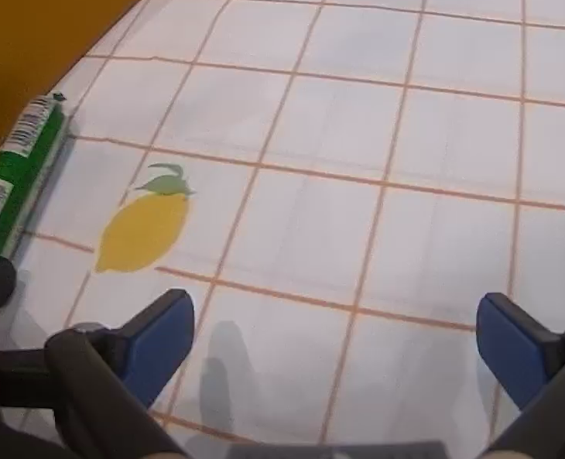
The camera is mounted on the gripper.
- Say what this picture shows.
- A gripper with two blue-padded fingers is held over a white cloth with an orange-brown grid and a yellow lemon print, with a green and white package at the left edge.
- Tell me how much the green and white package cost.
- I can't tell its price from the photo.
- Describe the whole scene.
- A white cloth with thin orange-brown grid lines and a printed yellow lemon with green leaves covers most of the view. A green and white package with a barcode lies at the left edge, and an orange-brown area fills the top left corner. Two dark gripper fingers with blue pads reach in from the bottom left and bottom right.
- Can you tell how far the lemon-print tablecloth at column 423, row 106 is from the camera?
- 21.7 cm
